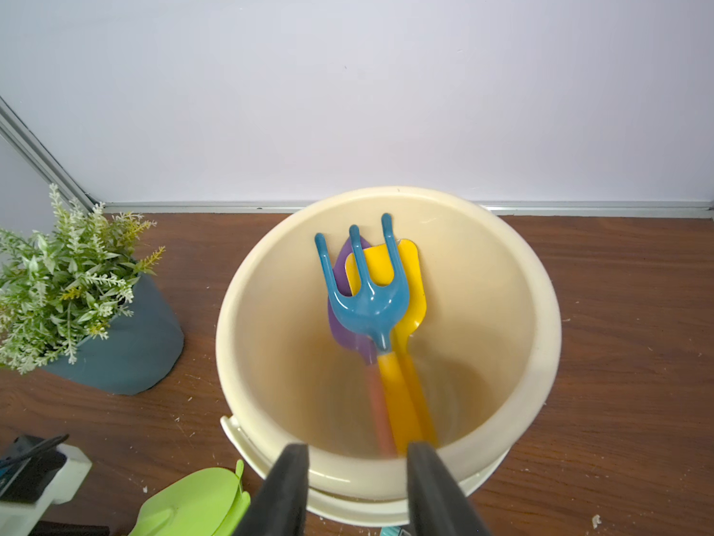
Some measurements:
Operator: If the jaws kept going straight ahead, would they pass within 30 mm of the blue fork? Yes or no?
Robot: No
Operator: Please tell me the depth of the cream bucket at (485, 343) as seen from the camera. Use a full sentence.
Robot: In camera coordinates, the cream bucket has a depth of 250 mm.
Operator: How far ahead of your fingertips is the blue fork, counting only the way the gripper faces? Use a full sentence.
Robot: In the pointing direction, the distance still to close between the jaws and the blue fork is 174 mm.
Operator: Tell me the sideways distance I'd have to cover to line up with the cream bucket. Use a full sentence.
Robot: The lateral offset of the cream bucket from the gripper fingertips is 110 mm to the right.
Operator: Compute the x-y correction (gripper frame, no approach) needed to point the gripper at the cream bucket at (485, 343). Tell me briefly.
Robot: Move 110 mm to the right and 68 mm down.
